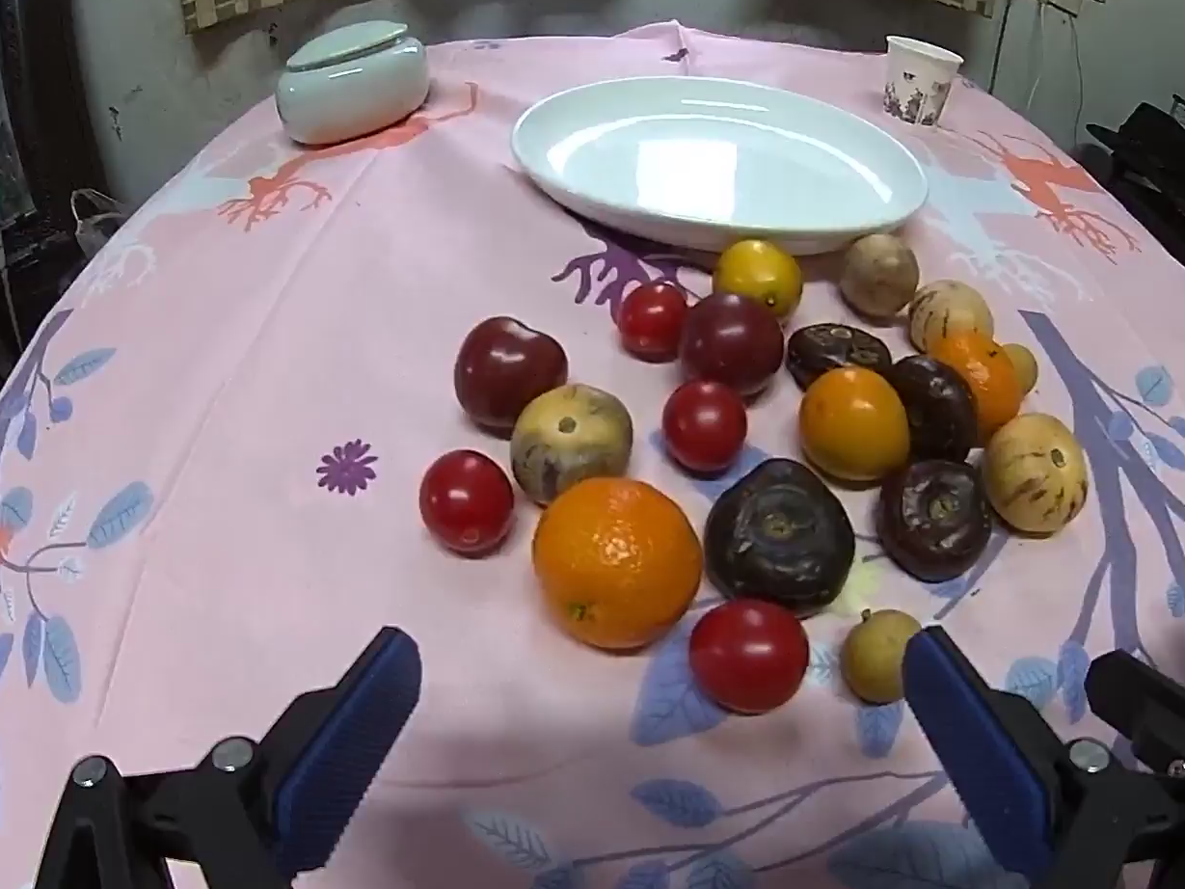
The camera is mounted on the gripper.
Q: Which of the two, the paper cup or the small red tomato at (747, 651), is wider in reality?
A: The paper cup.
Q: Looking at the picture, would you say the paper cup is left or right of the white oval dish at (672, 159)?
A: Right.
Q: With the white oval dish at (672, 159) as the reference, is the small red tomato at (747, 651) down or up on screen?
A: Down.
